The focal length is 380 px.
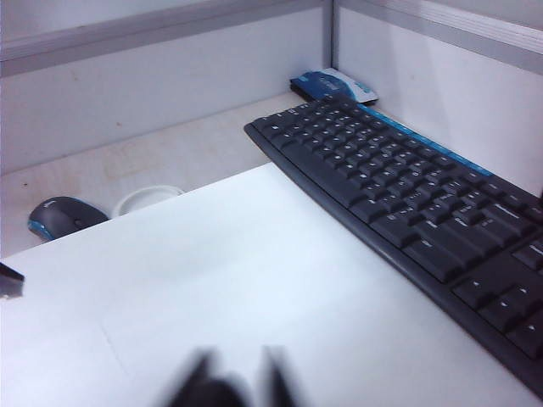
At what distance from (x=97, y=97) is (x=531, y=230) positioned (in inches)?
21.27

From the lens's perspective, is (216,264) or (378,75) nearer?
(216,264)

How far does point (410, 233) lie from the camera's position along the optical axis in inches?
11.40

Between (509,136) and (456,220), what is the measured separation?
19.1 cm

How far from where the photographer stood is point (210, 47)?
0.583m

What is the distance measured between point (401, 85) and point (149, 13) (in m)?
0.362

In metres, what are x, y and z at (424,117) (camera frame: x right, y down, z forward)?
(0.202, -0.116, 0.528)

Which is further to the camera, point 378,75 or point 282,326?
point 378,75

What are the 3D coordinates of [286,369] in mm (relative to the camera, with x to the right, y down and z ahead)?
(6, 105, 243)

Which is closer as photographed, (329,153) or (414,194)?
(414,194)

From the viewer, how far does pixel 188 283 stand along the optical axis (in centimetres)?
30.2

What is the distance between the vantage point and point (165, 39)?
55.0 centimetres

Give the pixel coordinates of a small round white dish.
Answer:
(145, 199)

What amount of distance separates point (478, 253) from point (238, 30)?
47.8cm

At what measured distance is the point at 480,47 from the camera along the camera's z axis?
0.422 m

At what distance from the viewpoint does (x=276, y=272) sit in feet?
0.996

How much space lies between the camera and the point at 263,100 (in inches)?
26.33

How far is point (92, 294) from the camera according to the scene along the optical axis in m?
0.301

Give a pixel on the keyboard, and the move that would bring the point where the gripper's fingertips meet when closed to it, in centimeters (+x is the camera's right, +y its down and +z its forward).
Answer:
[407,212], offset (11.4, -2.9, 21.2)
